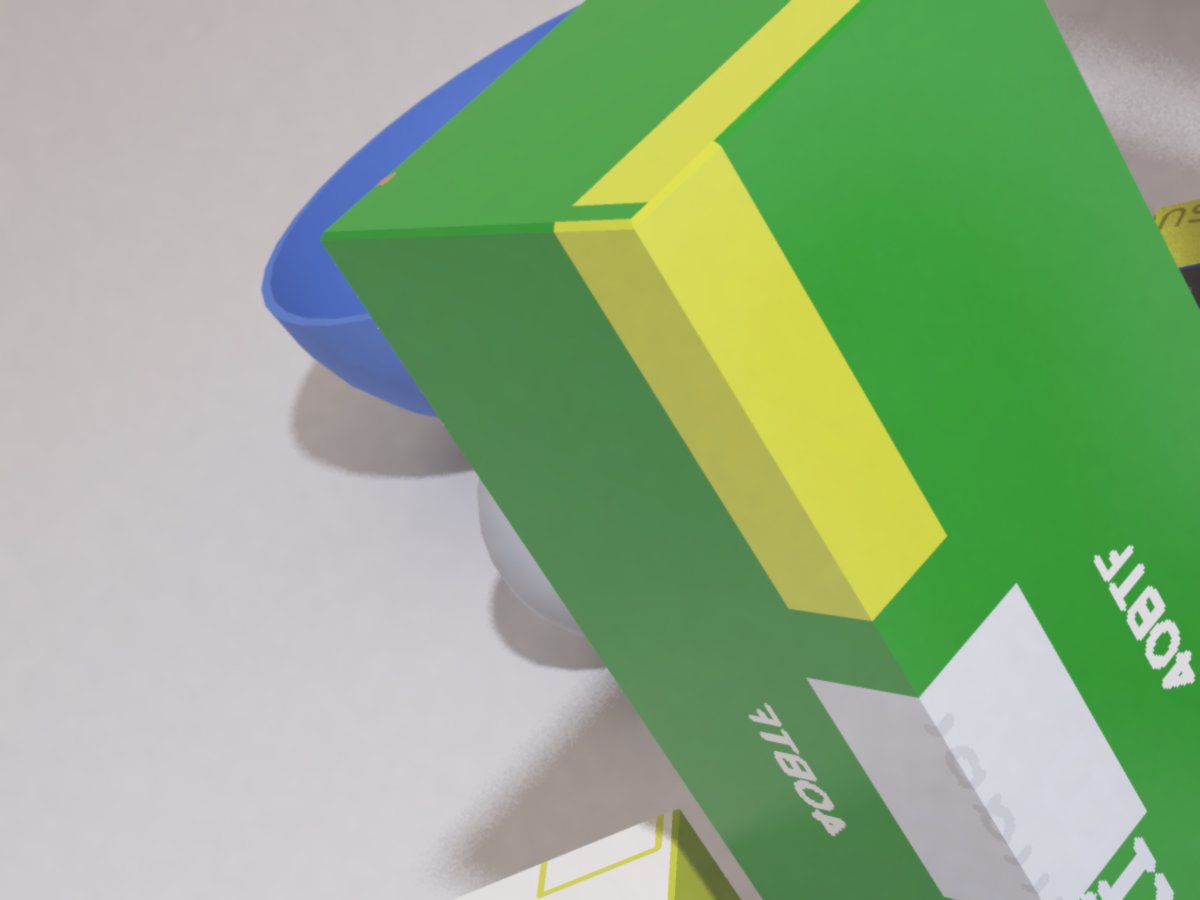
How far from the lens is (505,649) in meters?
0.641

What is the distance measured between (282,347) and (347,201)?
0.438 feet

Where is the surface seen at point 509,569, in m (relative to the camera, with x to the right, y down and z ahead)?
(-0.021, 0.027, 0.583)

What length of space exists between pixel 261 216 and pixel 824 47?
2.563ft

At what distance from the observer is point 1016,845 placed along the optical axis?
316 millimetres

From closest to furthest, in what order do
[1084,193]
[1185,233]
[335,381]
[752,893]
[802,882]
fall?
[1084,193]
[802,882]
[752,893]
[1185,233]
[335,381]

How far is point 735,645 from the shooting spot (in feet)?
1.079

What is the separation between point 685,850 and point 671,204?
15.1cm

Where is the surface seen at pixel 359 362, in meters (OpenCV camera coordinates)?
(-0.065, -0.024, 0.687)

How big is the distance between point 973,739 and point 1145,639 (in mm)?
32

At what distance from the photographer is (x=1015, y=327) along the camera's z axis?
31.2 cm

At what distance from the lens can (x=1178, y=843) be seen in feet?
1.098

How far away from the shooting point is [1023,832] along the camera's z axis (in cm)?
31.7

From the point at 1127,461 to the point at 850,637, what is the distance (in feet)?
0.153

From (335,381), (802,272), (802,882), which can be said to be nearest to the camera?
(802,272)

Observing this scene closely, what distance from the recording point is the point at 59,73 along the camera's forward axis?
58.99 inches

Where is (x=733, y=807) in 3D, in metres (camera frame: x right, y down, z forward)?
(0.019, 0.051, 0.365)

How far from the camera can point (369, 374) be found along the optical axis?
0.691m

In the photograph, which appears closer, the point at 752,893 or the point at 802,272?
the point at 802,272

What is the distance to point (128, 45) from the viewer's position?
1461mm

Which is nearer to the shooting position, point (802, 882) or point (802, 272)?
point (802, 272)

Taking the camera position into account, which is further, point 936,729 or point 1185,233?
point 1185,233

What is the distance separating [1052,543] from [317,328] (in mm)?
394
